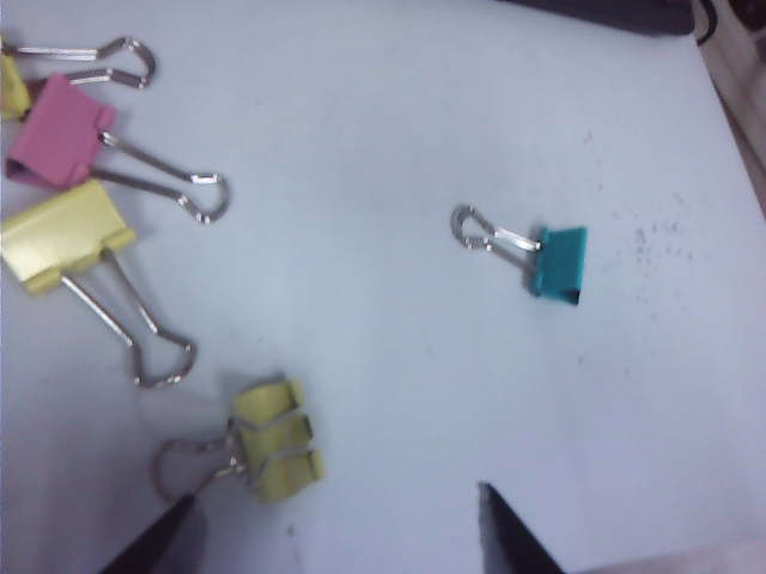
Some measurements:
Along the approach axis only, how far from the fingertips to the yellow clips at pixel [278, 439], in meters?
0.029
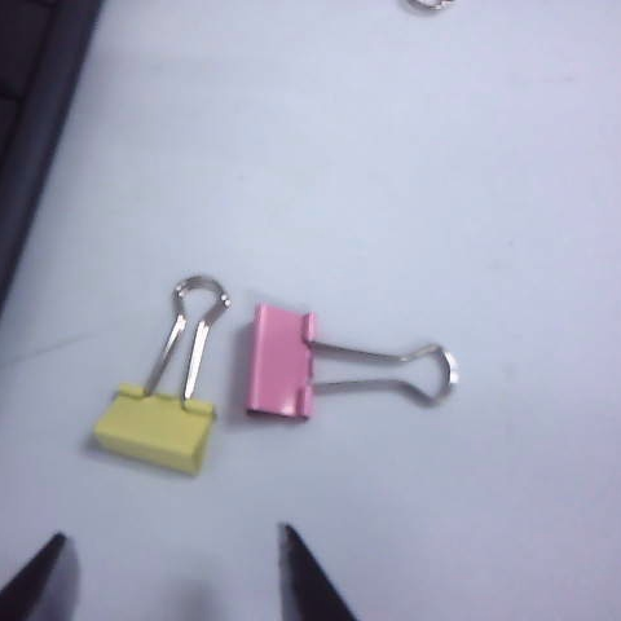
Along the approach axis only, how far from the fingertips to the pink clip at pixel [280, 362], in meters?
0.050
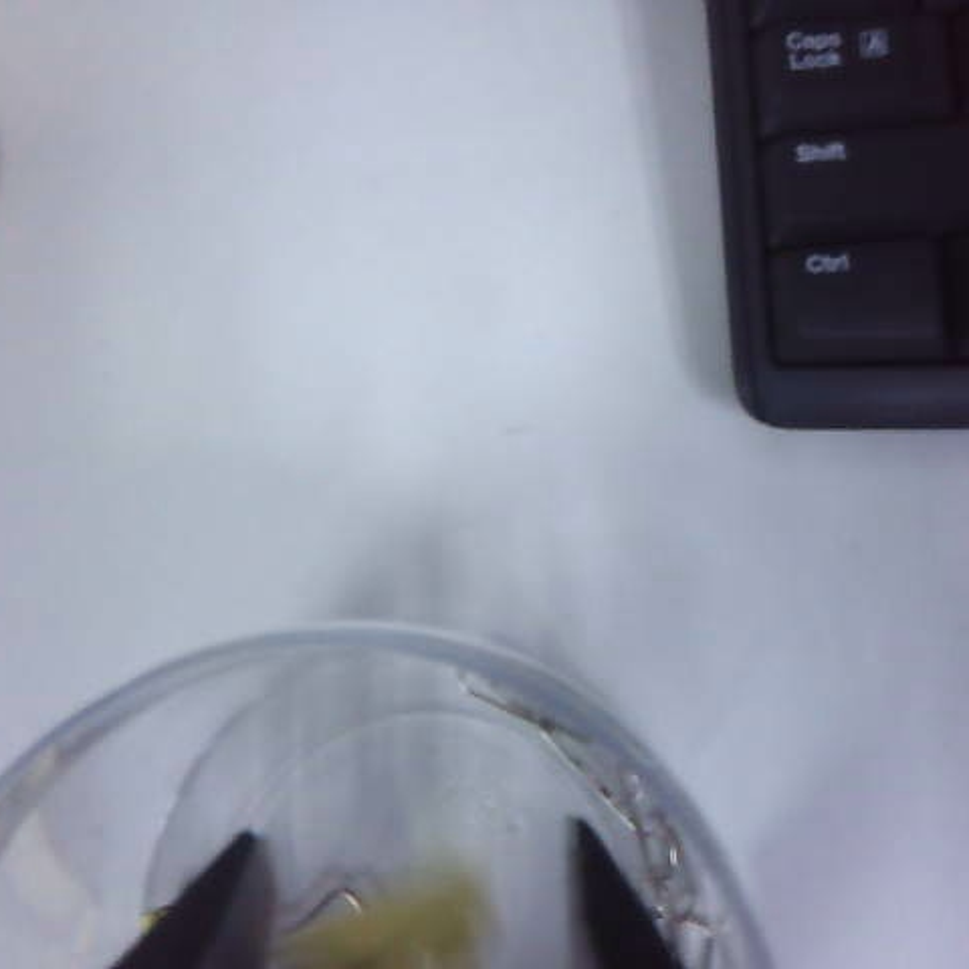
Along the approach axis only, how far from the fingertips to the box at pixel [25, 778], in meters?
0.054
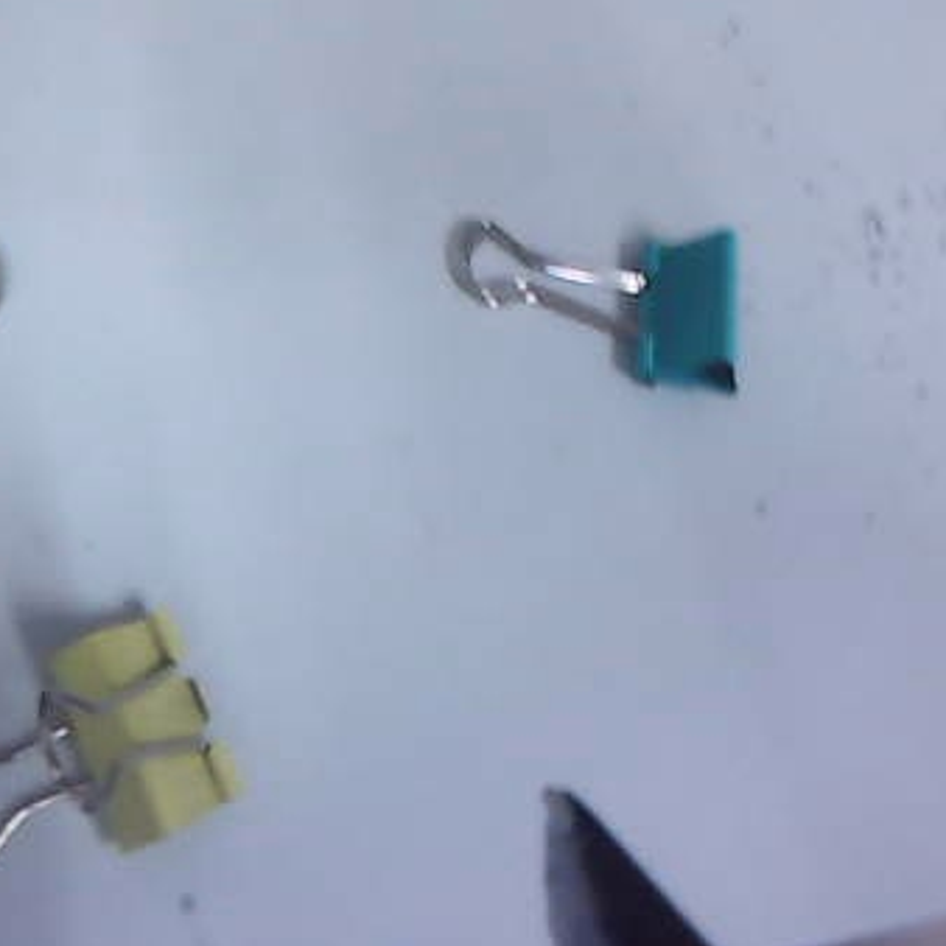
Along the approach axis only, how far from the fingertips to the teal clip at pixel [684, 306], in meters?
0.121
